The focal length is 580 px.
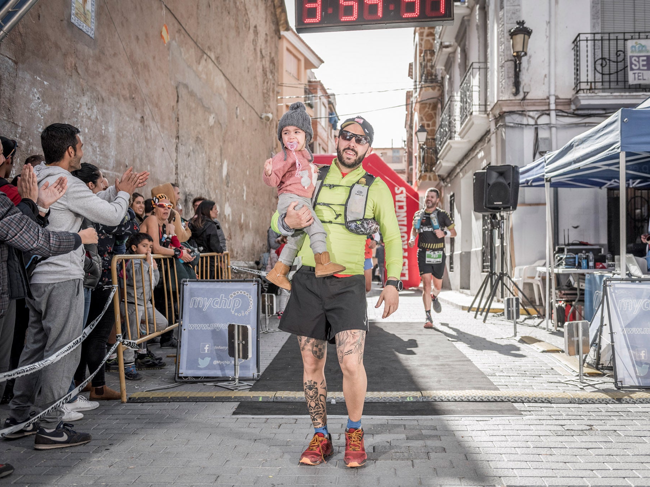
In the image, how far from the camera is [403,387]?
206 inches

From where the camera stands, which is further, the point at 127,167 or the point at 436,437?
the point at 127,167

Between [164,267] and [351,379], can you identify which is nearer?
[351,379]

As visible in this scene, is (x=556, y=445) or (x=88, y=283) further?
(x=88, y=283)

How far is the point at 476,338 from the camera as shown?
8223 millimetres

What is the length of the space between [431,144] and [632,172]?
58.3ft

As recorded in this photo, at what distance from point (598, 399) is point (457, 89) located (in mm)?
15873

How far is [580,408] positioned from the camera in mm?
4553

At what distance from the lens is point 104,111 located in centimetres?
748

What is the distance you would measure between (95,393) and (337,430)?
225cm

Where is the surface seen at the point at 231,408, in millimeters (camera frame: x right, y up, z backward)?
(-741, -1316, -4617)

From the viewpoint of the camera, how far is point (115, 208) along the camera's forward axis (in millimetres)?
3999

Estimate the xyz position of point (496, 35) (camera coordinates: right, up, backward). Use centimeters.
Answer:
(387, 469, -1292)

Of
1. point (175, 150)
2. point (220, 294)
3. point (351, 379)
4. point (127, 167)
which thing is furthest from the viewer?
point (175, 150)

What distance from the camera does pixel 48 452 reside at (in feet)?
12.0

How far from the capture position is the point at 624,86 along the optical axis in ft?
39.6

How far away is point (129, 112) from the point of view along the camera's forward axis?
8.23 m

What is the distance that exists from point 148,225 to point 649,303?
5.11 metres

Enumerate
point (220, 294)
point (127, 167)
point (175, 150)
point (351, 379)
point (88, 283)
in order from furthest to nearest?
point (175, 150), point (127, 167), point (220, 294), point (88, 283), point (351, 379)

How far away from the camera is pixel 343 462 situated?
11.1 ft

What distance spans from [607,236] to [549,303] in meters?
4.06

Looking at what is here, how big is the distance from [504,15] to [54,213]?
11.2 metres

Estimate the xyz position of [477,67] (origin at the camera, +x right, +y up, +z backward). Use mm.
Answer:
(4005, 4618, -15056)
